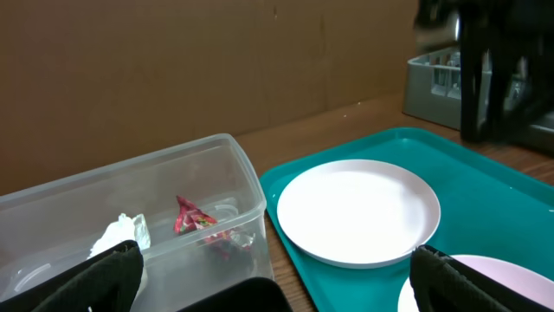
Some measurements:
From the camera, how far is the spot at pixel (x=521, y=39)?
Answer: Along the camera's viewing axis, the spot at pixel (x=521, y=39) is 178 mm out.
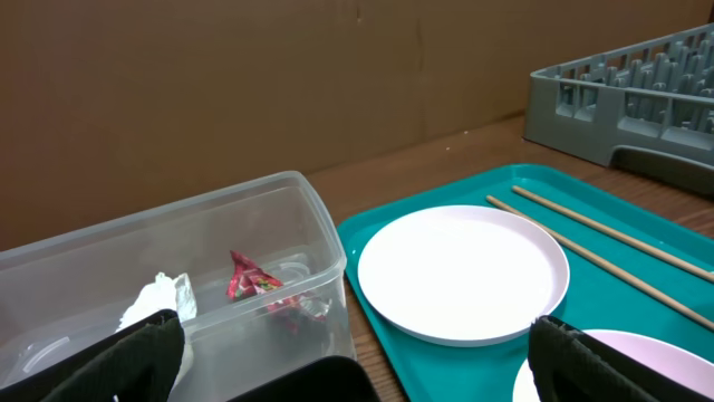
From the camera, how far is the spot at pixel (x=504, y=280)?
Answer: Along the camera's viewing axis, the spot at pixel (x=504, y=280) is 325 mm out.
